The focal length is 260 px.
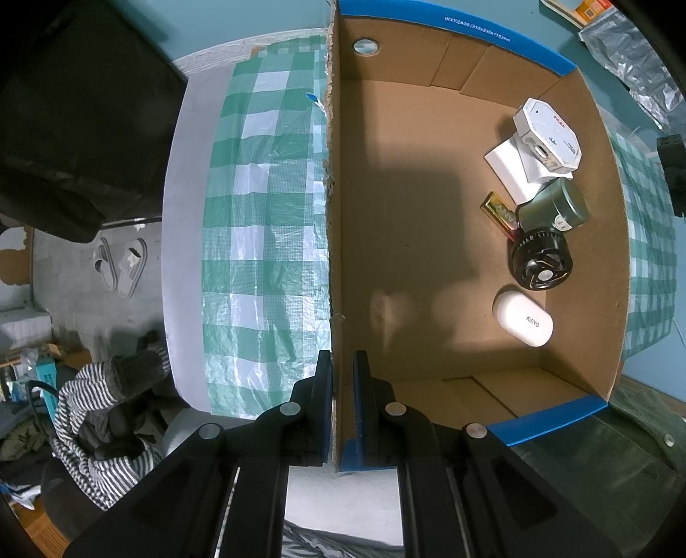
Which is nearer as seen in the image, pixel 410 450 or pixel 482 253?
pixel 410 450

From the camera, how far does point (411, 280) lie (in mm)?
219

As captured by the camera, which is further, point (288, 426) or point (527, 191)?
point (527, 191)

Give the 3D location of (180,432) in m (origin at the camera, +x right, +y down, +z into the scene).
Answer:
(-0.444, 0.395, 0.548)

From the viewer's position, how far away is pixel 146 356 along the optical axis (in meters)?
0.77

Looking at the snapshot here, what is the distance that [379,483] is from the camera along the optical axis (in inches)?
13.50

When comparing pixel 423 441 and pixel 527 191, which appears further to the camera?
pixel 527 191

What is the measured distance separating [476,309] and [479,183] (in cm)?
12.0

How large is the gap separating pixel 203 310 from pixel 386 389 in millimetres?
196

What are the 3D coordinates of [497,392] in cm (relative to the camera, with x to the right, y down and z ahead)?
(13.3, 8.7, 18.2)

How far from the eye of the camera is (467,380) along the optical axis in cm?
21.6

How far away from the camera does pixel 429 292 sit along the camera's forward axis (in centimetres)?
22.0

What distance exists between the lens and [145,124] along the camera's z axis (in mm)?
448

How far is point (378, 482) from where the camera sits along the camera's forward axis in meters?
0.34

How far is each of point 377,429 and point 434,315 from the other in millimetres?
165

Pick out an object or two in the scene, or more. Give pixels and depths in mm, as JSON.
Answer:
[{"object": "smooth white oval case", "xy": [523, 319], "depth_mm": 195}, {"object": "ribbed black round gadget", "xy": [541, 262], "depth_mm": 170}, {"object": "dull green cylinder", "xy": [553, 210], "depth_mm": 158}, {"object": "cardboard box", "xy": [412, 266], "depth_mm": 219}, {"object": "small gold-printed pack", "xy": [500, 213], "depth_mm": 206}, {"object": "flat white box", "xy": [510, 170], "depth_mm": 186}]

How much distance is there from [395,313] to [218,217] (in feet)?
0.59

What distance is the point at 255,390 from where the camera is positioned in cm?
22.8
